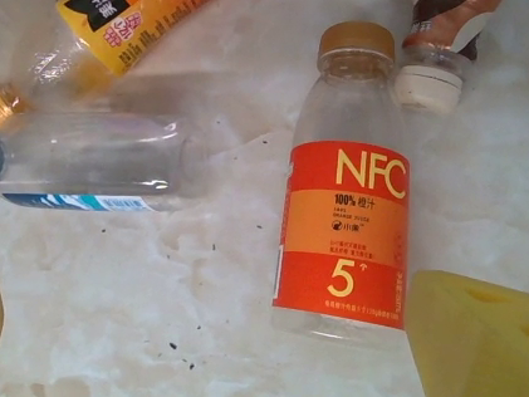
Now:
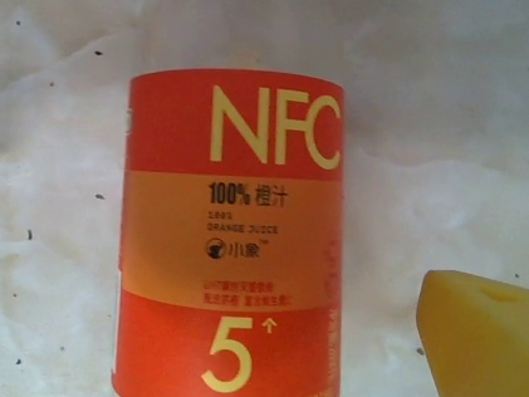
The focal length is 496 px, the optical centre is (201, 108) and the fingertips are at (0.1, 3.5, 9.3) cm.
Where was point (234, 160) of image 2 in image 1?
[347, 183]
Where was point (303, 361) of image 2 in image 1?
[381, 291]
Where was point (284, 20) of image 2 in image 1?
[376, 122]
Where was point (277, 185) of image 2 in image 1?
[369, 198]
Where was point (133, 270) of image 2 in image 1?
[291, 240]
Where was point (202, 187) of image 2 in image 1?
[331, 196]
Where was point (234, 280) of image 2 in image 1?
[345, 241]
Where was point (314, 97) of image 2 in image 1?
[390, 159]
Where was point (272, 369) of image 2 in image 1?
[364, 289]
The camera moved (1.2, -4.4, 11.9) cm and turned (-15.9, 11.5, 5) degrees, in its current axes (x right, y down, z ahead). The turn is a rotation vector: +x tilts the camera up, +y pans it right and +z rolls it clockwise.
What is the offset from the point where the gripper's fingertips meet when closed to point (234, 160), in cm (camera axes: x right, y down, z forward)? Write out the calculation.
Match in image 1: (347, 183)
Lens distortion: small
Without the rotation = (347, 183) rotated by (15.9, -11.5, -5) degrees = (243, 36)
Disparity in y = 36 - 160 = -124 px
Pixels from centre = 36 - 108 = -72 px
Depth = (focal length · move down - pixels from centre · move ahead) / disparity = (496 · (-4.4) - (-72) · 11.9) / (-124) = (-2182.4 - (-856.8)) / (-124) = -1325.6 / (-124) = 10.7 cm
Right of the camera = (x - centre x) · depth / focal length = (234 - 201) · 10.7 / 496 = 0.7 cm
Down from the camera = (y - centre y) · depth / focal length = (160 - 108) · 10.7 / 496 = 1.1 cm
Offset = (right, down, depth) - fingertips = (0.7, 1.1, 10.7) - (0.1, 3.5, 9.3) = (0.6, -2.4, 1.4) cm
Between the fingers? no
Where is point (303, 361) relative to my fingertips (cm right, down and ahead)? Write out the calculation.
Match in image 1: (381, 291)
Lens distortion: small
Without the rotation = (381, 291) rotated by (15.9, -11.5, -5) degrees = (276, 130)
Disparity in y = 130 - 361 = -231 px
Pixels from centre = 130 - 108 = 22 px
Depth = (focal length · move down - pixels from centre · move ahead) / disparity = (496 · (-4.4) - 22 · 11.9) / (-231) = (-2182.4 - 261.8) / (-231) = -2444.2 / (-231) = 10.6 cm
Right of the camera = (x - centre x) · depth / focal length = (303 - 201) · 10.6 / 496 = 2.2 cm
Down from the camera = (y - centre y) · depth / focal length = (361 - 108) · 10.6 / 496 = 5.4 cm
Offset = (right, down, depth) - fingertips = (2.2, 5.4, 10.6) - (0.1, 3.5, 9.3) = (2.1, 1.9, 1.3) cm
Between the fingers? no
